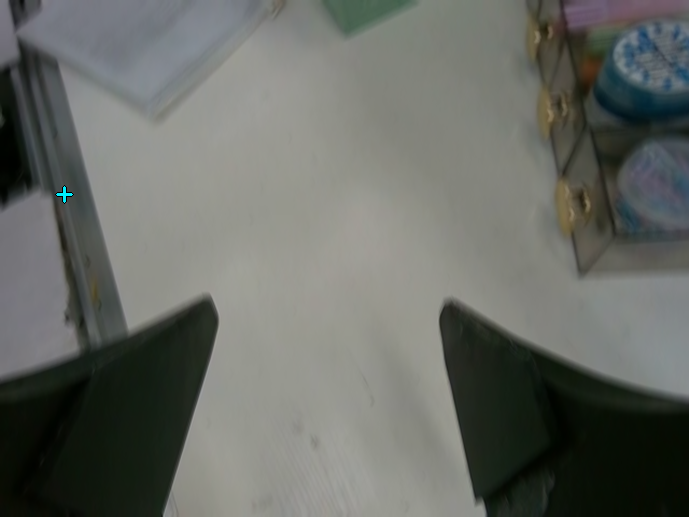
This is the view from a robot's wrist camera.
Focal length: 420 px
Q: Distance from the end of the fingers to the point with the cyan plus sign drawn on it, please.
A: 416mm
